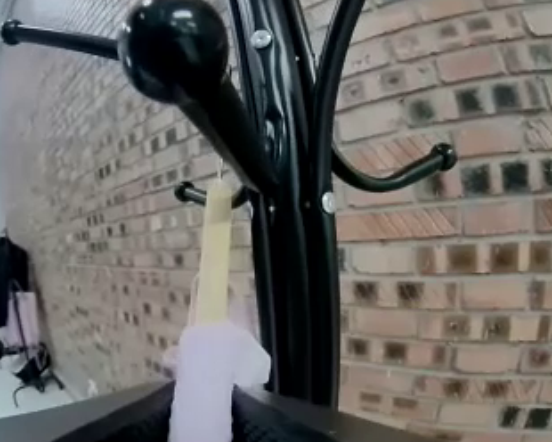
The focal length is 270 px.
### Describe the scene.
A glossy black metal rack with ball-tipped hooks stands in front of a brick-patterned wall. A pale yellow strip with a whitish-lavender piece below it is near the hooks. Dark gripper parts show along the bottom edge, and some dark items are in the background at the left.

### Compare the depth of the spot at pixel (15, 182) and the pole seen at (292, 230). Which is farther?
The spot at pixel (15, 182)

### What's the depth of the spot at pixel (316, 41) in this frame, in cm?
51.8 cm

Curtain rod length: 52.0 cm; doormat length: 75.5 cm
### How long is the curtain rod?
The curtain rod is 52.0 cm long.

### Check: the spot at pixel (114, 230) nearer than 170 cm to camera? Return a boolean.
True

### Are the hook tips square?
No, they're round.

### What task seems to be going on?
The gripper seems to be hanging something on the rack or taking it off.

